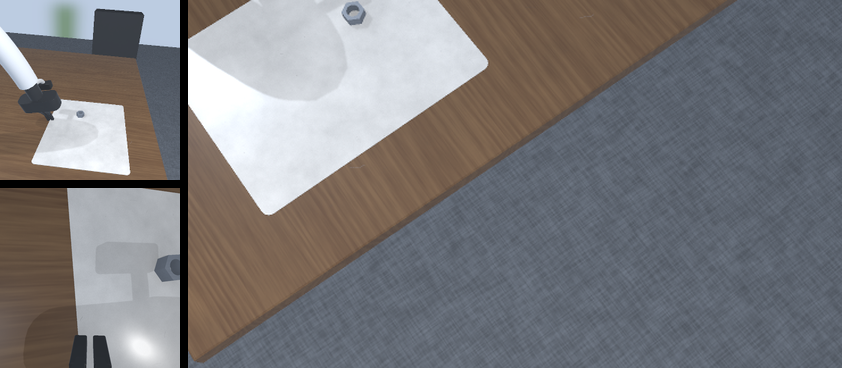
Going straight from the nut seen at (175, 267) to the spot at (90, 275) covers 9.4 centimeters.
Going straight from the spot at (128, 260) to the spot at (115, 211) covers 5.5 centimeters.
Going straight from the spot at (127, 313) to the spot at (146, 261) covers 5.9 centimeters.
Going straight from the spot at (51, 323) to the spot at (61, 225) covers 8.9 centimeters.
